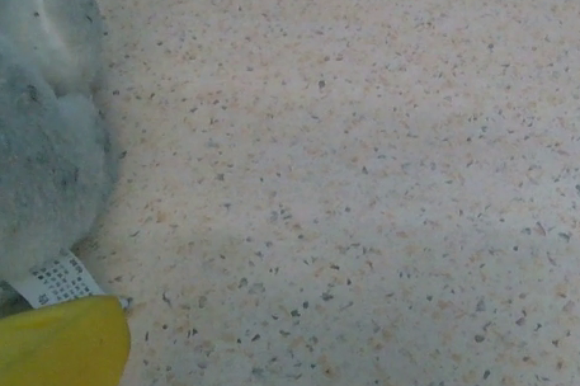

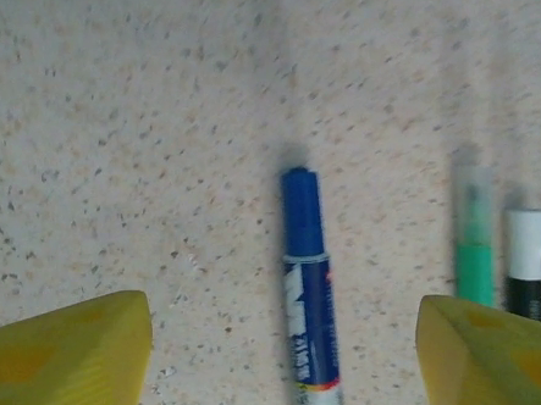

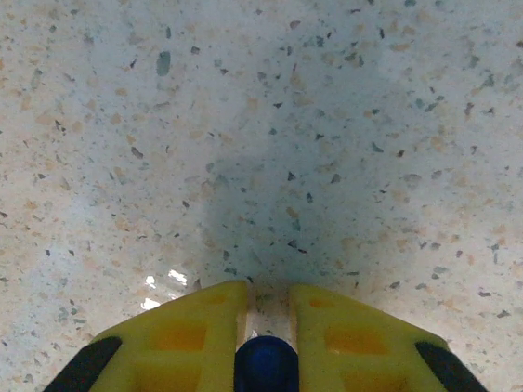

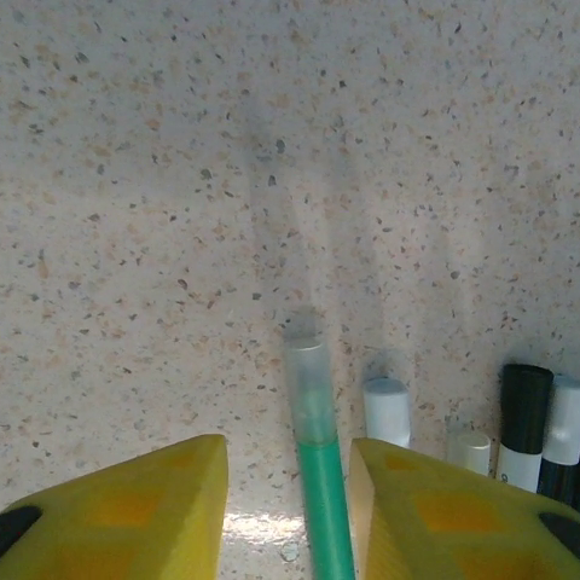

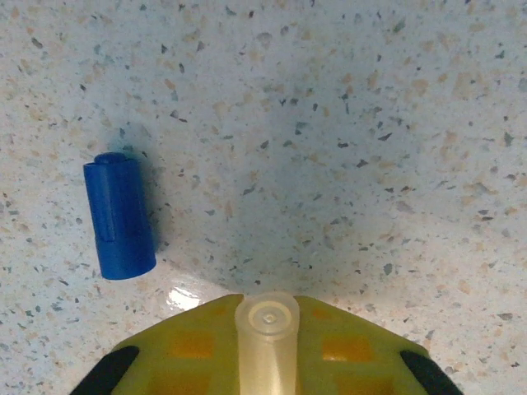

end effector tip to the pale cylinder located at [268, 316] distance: 1.2 cm
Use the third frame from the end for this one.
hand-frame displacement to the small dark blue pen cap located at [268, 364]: right 0.0 cm; down 0.3 cm; back 1.5 cm
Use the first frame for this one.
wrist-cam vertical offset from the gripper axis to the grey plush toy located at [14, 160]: up 0.9 cm
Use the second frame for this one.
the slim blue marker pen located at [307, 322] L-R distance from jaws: right 1.0 cm
